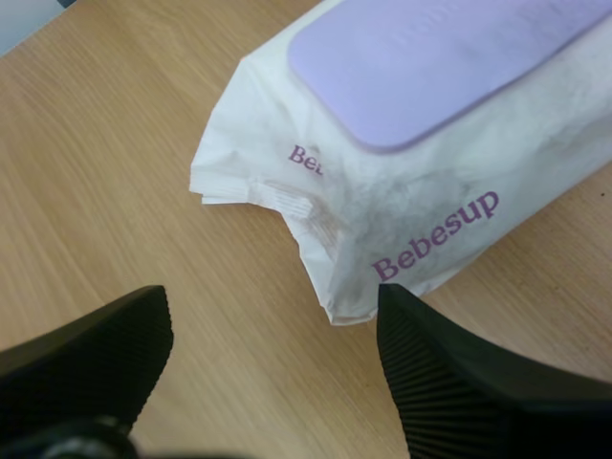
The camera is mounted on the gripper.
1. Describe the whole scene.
A white soft pack with a lilac plastic lid and purple "Bebesup" lettering lies on a light brown wood-grain surface. Its near end is creased and folded. Two dark gripper fingers reach in from the bottom of the view.
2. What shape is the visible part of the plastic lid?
Rectangular with rounded corners
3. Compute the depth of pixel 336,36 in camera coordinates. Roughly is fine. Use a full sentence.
From the lens, pixel 336,36 is about 13 cm away.
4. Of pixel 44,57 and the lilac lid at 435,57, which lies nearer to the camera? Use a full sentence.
Between pixel 44,57 and the lilac lid at 435,57, the one closer to the camera is the lilac lid at 435,57.
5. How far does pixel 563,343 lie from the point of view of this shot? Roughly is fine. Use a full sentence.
The distance from the camera to pixel 563,343 is 15 cm.
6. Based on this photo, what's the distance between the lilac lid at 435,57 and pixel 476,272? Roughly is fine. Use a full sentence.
Going straight from the lilac lid at 435,57 to pixel 476,272 covers 10 cm.
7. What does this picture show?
It shows a white Bebesup pack with a lilac lid lying on a wood-grain surface in front of two black gripper fingers.
